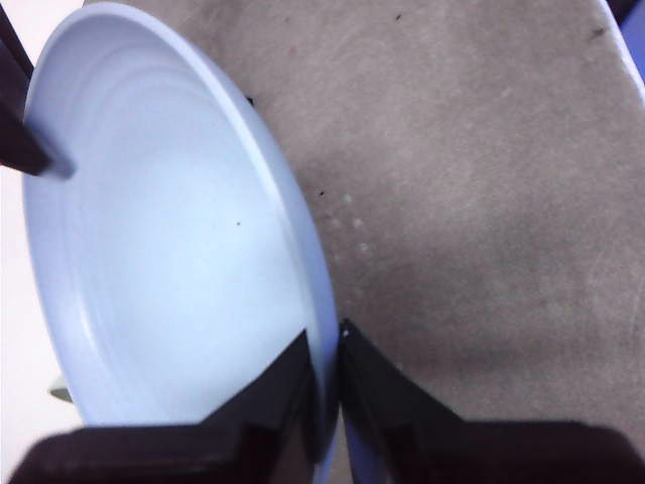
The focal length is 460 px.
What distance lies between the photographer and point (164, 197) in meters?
0.18

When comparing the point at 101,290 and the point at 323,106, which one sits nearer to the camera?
the point at 101,290

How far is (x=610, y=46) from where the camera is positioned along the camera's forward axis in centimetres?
27.5

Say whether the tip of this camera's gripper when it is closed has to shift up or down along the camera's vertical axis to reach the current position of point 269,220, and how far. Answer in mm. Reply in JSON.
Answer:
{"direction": "up", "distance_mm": 34}

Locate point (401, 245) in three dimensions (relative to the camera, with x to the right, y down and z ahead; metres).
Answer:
(0.058, 0.002, 0.371)

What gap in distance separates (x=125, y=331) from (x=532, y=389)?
0.25m

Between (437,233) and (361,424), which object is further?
(437,233)

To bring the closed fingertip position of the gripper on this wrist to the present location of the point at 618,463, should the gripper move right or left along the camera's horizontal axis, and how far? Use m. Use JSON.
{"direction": "right", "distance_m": 0.033}

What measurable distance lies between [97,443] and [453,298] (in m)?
0.31

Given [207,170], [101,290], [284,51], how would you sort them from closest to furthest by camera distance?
[207,170], [101,290], [284,51]

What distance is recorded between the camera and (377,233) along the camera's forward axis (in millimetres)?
388

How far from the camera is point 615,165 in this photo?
0.892 ft

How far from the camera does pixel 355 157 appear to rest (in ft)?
1.34

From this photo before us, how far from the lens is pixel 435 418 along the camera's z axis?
0.08m

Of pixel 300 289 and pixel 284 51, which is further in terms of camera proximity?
pixel 284 51

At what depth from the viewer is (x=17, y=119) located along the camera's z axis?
0.626 feet

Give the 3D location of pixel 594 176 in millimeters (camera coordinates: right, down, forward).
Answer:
(160, -40, 279)

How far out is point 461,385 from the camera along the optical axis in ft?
1.09

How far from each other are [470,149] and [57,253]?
0.882 ft

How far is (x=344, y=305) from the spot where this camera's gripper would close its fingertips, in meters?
0.28

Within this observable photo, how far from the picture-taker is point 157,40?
0.13 m

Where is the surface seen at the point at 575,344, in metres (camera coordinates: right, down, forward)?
(0.151, 0.063, 0.283)

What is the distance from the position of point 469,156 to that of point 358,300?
0.498 ft

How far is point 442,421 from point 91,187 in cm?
19.0

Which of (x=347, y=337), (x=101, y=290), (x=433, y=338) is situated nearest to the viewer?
(x=347, y=337)

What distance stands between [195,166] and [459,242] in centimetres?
22.7

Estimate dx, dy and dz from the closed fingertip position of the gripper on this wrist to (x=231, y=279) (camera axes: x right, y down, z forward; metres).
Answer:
(-0.036, -0.014, 0.032)
